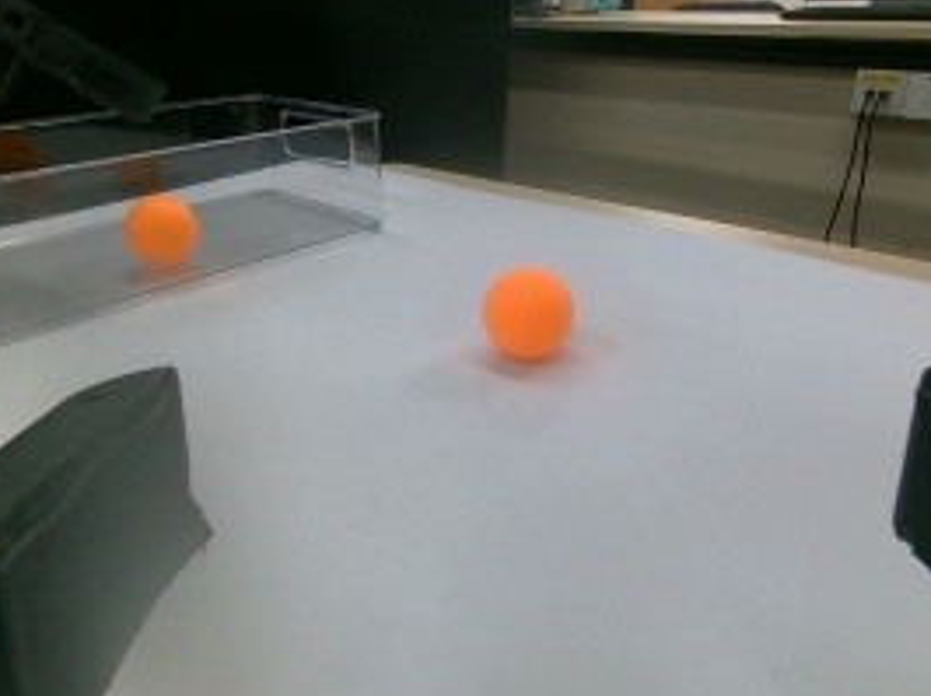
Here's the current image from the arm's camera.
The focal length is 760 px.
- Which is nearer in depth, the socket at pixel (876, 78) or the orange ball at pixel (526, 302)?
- The orange ball is closer to the camera.
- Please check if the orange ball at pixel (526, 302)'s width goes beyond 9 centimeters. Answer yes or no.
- no
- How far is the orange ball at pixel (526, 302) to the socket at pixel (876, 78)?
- 131.0 centimeters or so.
